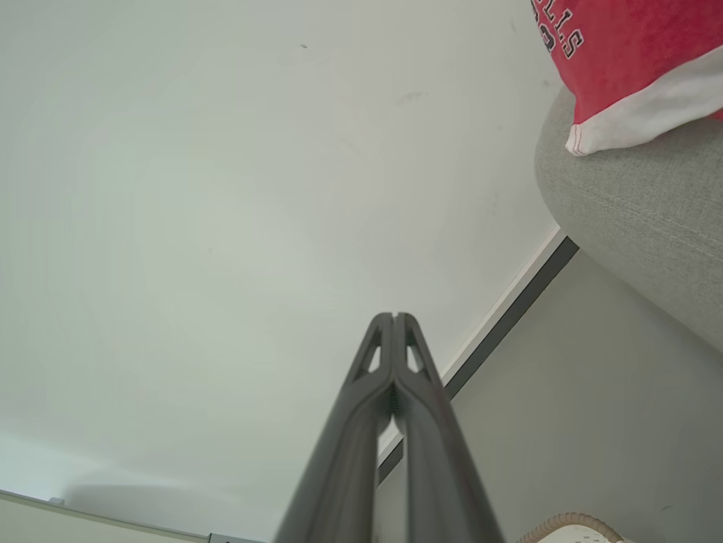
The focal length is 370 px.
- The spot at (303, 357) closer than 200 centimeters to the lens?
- yes
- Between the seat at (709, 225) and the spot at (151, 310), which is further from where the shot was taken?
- The more distant is the spot at (151, 310).
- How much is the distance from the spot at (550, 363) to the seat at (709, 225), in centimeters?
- Roughly 51.6 centimeters.
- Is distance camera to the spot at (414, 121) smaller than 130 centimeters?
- yes
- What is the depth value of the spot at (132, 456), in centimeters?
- Roughly 89.0 centimeters.
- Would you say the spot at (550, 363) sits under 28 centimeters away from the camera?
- no
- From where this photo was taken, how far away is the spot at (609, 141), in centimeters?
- That's 23.3 centimeters.
